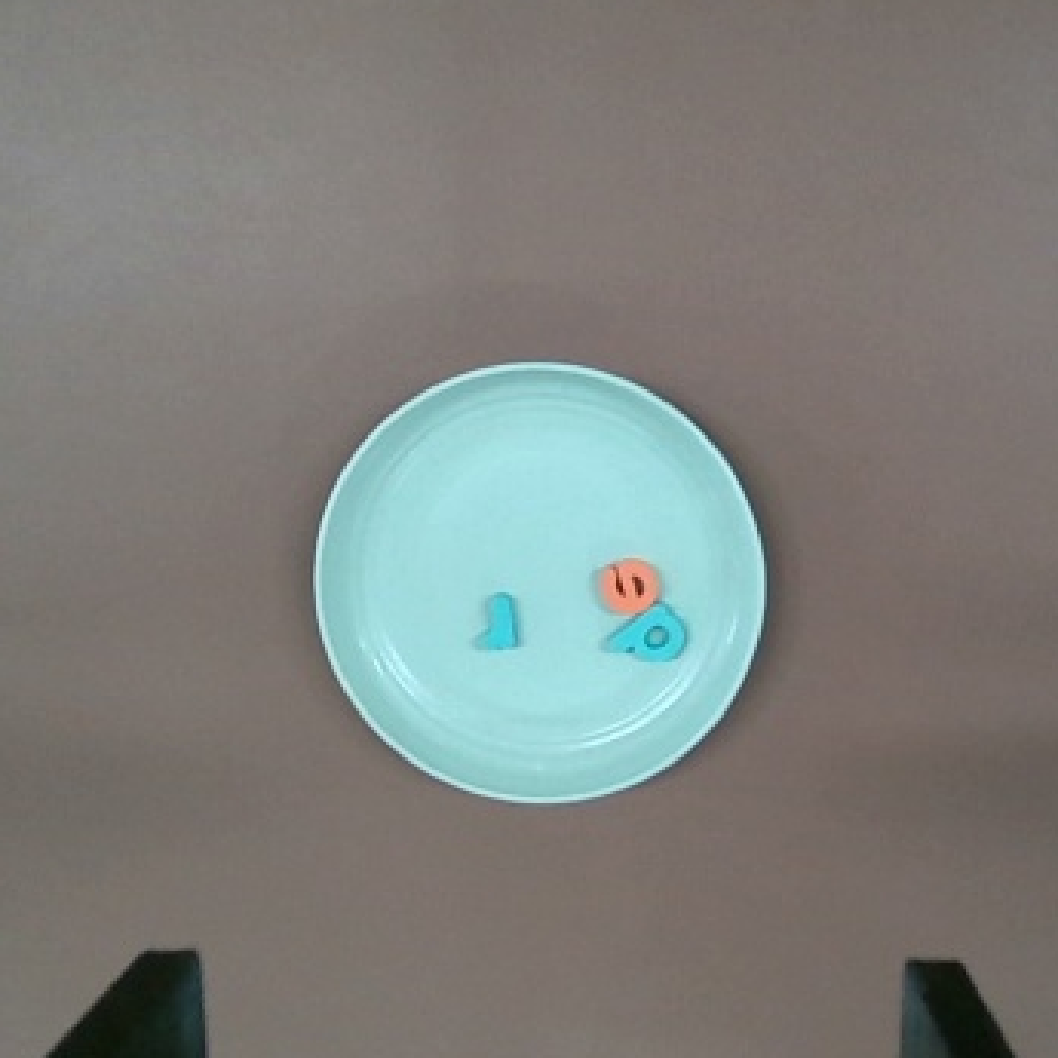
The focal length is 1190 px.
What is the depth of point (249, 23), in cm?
50.9
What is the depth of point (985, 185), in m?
0.515
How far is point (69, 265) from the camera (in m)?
0.529
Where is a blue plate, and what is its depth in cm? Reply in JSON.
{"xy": [483, 510], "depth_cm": 53.9}
